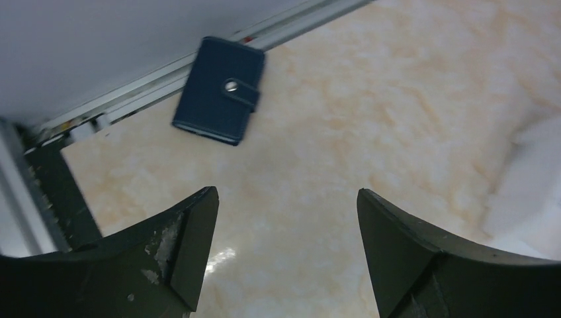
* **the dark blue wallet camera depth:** 29.6cm
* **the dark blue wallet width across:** 7.5cm
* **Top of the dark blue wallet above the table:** 2.4cm
